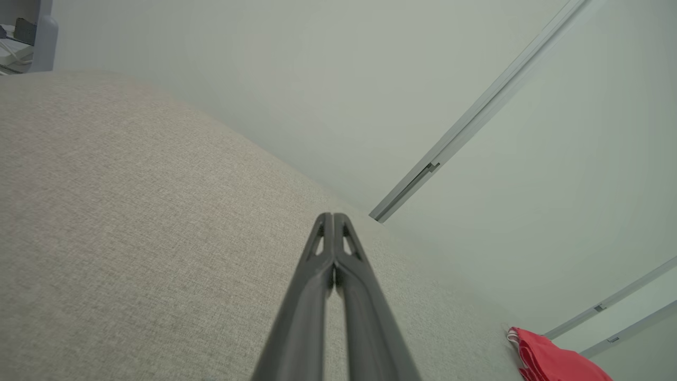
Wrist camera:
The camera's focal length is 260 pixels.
Prompt: Tell me how far into the scene the garment at (550, 360) sits, measured from the camera. Report lengths in m. Leave out the unit.
Response: 0.403

Prompt: Tell me how far into the scene the point at (472, 27) sits, measured from the camera. Report lengths in m. Leave out the unit.
Response: 0.580

Prompt: Tell me how far into the scene the point at (511, 340) sits, measured from the camera. Report lengths in m. Leave out the unit.
Response: 0.468

Prompt: Tell me how far into the scene the counter at (133, 211) sits, measured from the camera. Report lengths in m. Leave out the unit.
Response: 0.201

